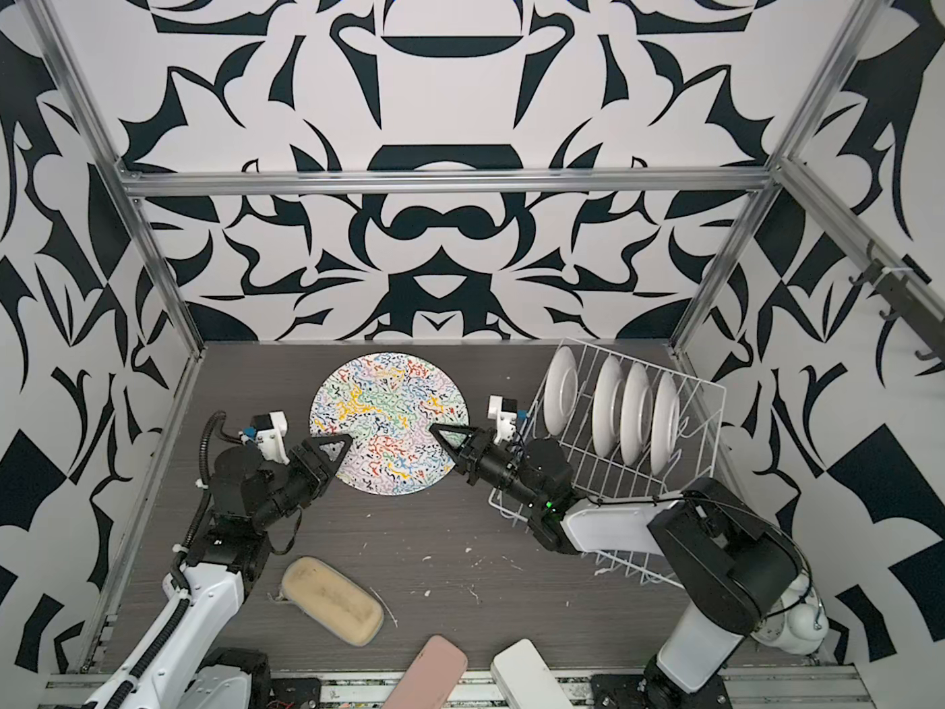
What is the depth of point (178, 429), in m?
1.121
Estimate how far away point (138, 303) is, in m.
1.055
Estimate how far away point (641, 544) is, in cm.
57.9
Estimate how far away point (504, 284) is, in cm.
117.5
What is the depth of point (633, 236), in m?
1.073
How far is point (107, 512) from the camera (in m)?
0.940
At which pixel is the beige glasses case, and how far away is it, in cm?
(333, 600), 81.7 cm
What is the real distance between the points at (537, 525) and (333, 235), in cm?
71.2
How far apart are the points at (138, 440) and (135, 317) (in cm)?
25.3
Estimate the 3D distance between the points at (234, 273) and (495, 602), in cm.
86.6
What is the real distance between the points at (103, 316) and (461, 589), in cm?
80.6
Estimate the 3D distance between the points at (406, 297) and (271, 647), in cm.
76.2
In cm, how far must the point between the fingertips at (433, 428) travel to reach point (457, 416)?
4.5
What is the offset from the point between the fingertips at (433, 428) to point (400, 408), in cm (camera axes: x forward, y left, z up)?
1.3, 5.4, 3.2
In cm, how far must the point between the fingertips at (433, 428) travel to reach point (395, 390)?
9.0
